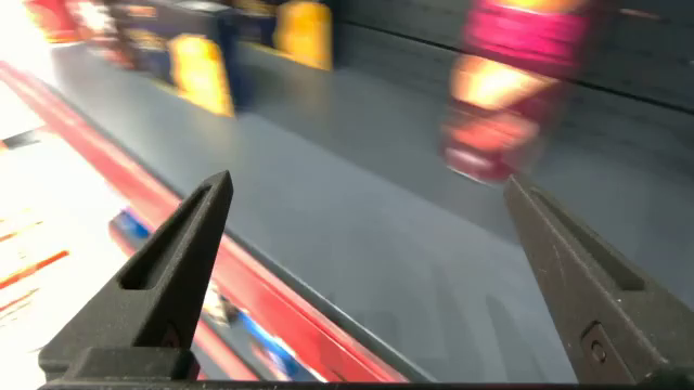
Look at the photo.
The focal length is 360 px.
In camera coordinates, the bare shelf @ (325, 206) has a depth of 29.1 cm.
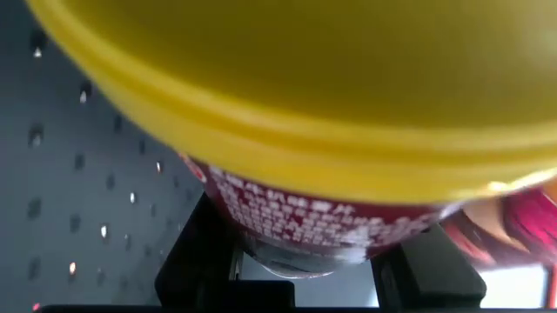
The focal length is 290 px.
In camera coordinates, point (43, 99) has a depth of 9.7 cm.
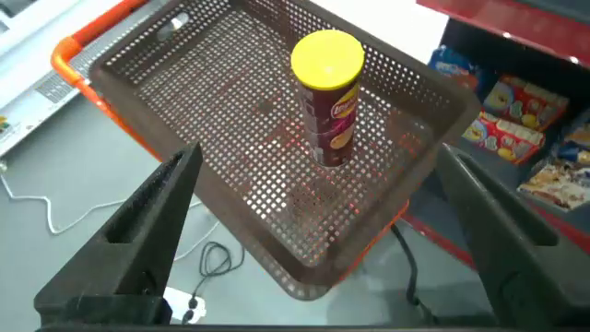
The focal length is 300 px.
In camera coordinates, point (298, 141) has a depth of 48.2 cm.
